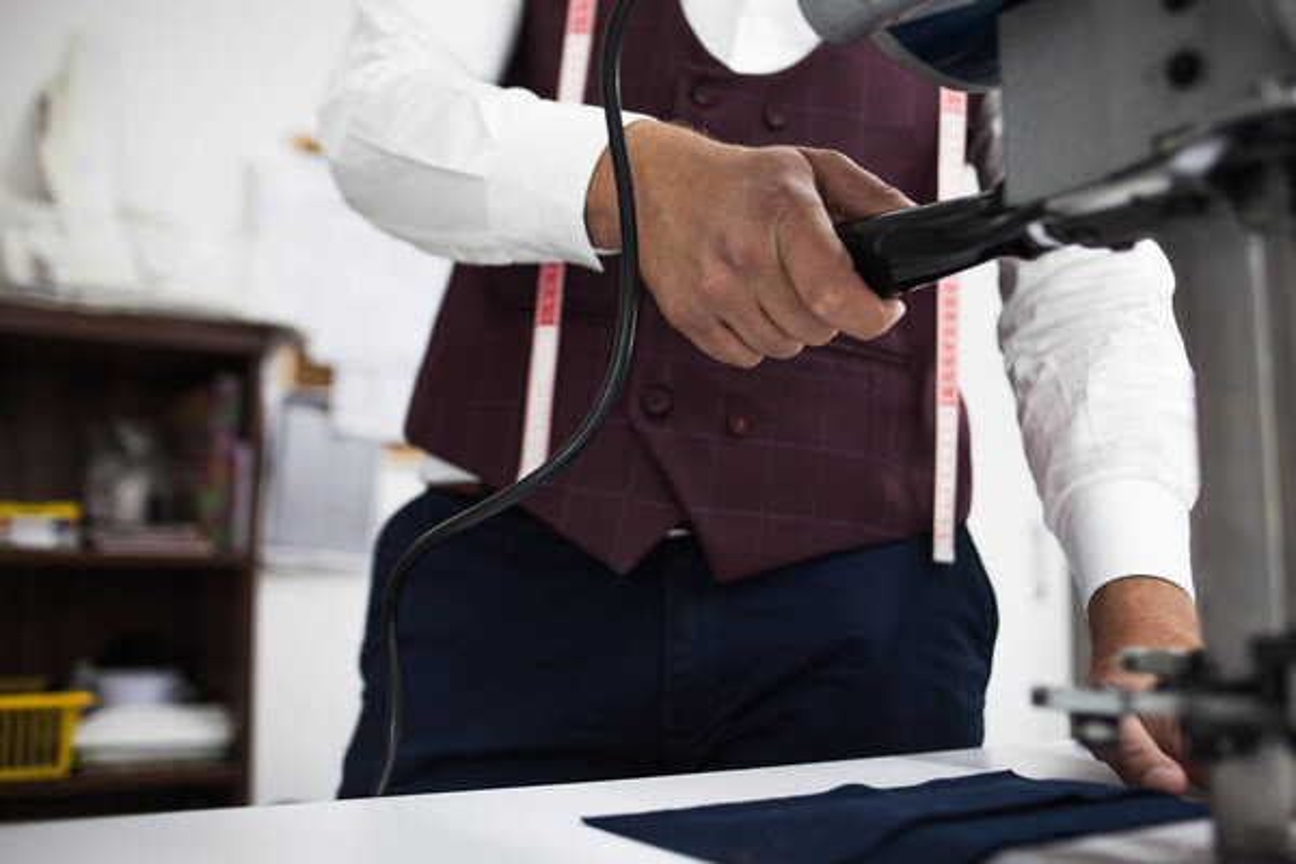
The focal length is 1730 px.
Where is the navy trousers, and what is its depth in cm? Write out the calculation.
Pixel: (664, 657)
Edge pixels: (366, 664), (988, 651)
Size in pixels = √((988 - 366)² + (664 - 651)²) = 622 px
Physical size ≈ 35.8 cm
Distance from the camera = focal length · physical size / size in pixels = 1730 · 35.8 / 622 = 99.6 cm
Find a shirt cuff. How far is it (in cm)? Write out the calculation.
Pixel: (547, 182)
Edge pixels: (534, 260), (562, 104)
Size in pixels = √((562 - 534)² + (260 - 104)²) = 158 px
Physical size ≈ 8.2 cm
Distance from the camera = focal length · physical size / size in pixels = 1730 · 8.2 / 158 = 89.8 cm
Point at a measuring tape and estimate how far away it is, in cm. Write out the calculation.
Pixel: (949, 335)
Edge pixels: (945, 560), (953, 93)
Size in pixels = √((953 - 945)² + (560 - 93)²) = 467 px
Physical size ≈ 28.3 cm
Distance from the camera = focal length · physical size / size in pixels = 1730 · 28.3 / 467 = 104.8 cm
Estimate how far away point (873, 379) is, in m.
1.026
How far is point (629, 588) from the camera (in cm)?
99.6
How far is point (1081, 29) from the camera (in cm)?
65.5
